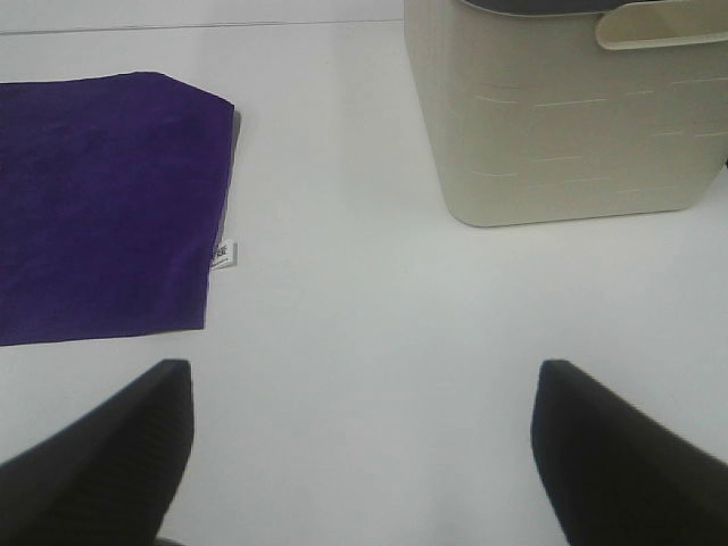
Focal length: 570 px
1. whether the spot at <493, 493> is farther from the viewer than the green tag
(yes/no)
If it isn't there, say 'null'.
null
